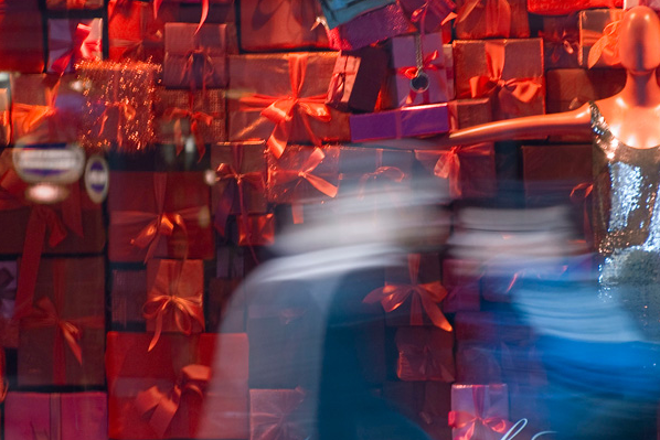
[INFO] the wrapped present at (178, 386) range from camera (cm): 389
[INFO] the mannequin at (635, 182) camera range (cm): 363
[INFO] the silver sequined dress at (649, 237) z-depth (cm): 362
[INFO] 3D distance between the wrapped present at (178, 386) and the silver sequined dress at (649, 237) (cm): 167
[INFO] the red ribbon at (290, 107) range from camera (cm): 387
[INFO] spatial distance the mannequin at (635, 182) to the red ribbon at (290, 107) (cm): 118
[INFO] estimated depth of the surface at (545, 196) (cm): 387
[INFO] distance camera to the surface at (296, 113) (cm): 388
